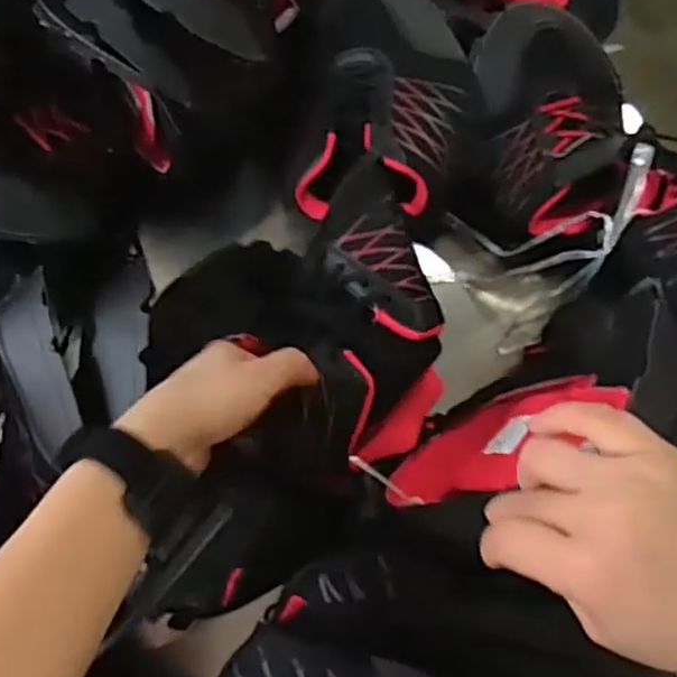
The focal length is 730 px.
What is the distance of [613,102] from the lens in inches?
26.53

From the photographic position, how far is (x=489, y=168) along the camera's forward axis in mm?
613

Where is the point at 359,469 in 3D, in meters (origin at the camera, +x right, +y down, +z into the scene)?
(0.012, 0.080, 0.443)

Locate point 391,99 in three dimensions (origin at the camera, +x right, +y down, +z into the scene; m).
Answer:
(0.043, -0.194, 0.599)

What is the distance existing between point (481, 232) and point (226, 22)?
0.273 metres

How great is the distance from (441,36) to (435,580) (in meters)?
0.440

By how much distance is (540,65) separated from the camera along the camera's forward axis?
61.1 cm

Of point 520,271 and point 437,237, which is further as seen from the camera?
point 437,237

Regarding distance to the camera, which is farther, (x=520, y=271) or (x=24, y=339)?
(x=520, y=271)

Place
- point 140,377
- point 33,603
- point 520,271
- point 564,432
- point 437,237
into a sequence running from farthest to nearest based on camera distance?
point 437,237
point 520,271
point 140,377
point 564,432
point 33,603

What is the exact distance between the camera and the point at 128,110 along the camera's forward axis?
61.7cm

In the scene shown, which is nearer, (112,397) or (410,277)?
(112,397)

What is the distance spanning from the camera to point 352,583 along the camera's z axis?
427 mm

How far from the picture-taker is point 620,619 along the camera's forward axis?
0.266 metres

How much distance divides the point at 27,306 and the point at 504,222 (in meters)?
0.400

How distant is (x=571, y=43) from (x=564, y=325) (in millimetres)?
239

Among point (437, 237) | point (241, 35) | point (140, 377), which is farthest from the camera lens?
point (437, 237)

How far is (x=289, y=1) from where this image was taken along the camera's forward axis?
0.654 metres

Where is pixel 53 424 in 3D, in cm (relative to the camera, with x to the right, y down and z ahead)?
(-15.8, 4.8, 39.9)

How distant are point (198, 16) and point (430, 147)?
0.201 meters

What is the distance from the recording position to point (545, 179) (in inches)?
23.94

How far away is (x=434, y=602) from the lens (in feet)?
1.333

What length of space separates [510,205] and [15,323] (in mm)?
404
